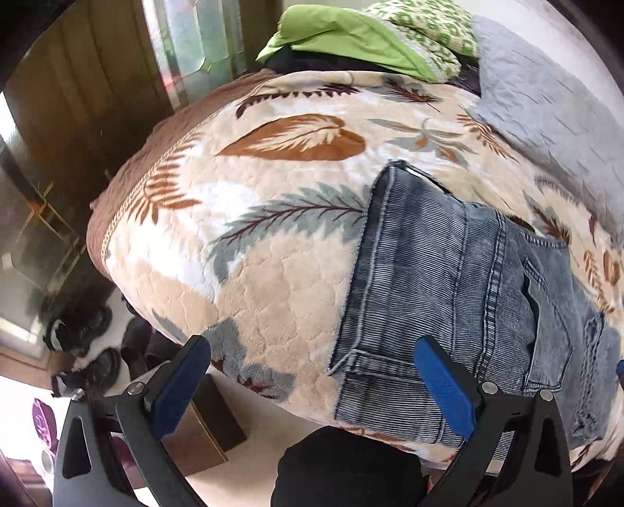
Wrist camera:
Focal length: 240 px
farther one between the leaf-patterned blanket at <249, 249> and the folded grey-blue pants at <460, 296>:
the leaf-patterned blanket
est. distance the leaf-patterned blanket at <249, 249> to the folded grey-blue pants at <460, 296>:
6.5 in
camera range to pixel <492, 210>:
6.3 in
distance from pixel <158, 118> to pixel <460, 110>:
31.8 in
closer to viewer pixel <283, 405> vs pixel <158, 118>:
pixel <283, 405>
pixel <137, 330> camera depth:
21.1 in
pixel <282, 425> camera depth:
18.9 in
